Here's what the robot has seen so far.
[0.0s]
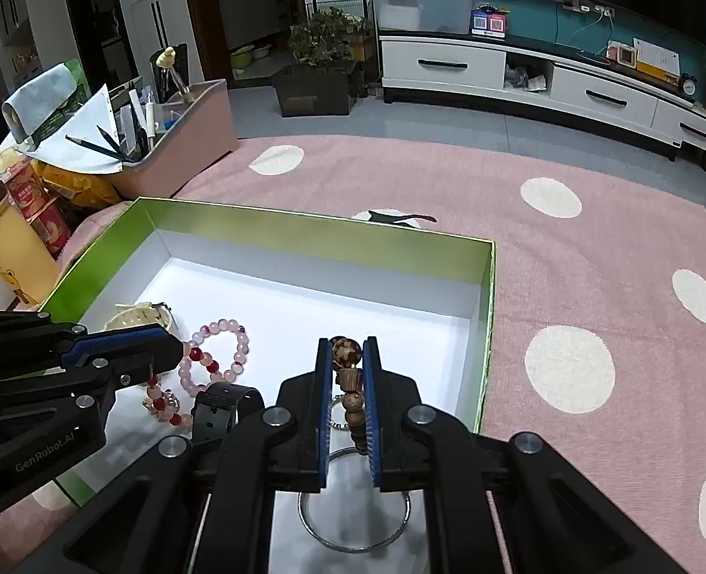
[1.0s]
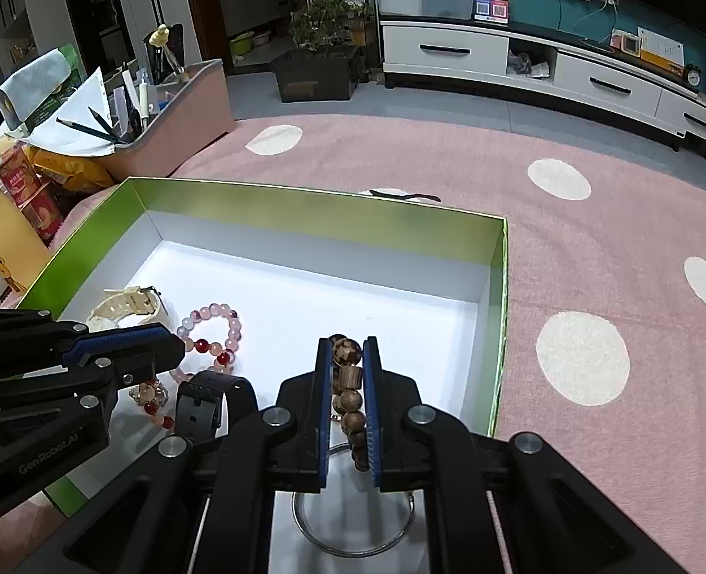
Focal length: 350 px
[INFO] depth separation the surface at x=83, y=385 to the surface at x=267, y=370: 0.105m
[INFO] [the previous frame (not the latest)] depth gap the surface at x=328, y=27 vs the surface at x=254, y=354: 1.177m
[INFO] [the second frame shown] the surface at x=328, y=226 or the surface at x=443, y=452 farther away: the surface at x=328, y=226
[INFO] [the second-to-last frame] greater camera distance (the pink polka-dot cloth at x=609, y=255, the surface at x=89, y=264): the pink polka-dot cloth at x=609, y=255
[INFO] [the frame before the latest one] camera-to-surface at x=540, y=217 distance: 0.298m
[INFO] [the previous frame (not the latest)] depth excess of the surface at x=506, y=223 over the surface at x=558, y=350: 0.086m
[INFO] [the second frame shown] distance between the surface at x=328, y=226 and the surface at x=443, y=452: 0.157m
